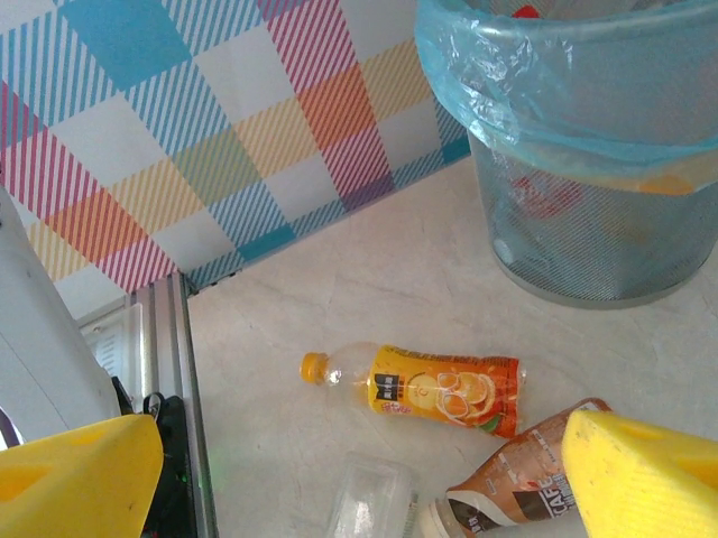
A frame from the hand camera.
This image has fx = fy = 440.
I need the image direction: is the brown bottle at x=518, y=491 up or down from the orange bottle at x=449, y=390 in this shot?
down
Going sideways, which direction moves the gripper away from the orange bottle at x=449, y=390: right or left?
left
which side of the image does the brown bottle at x=518, y=491 need to move toward to line up with the gripper?
left
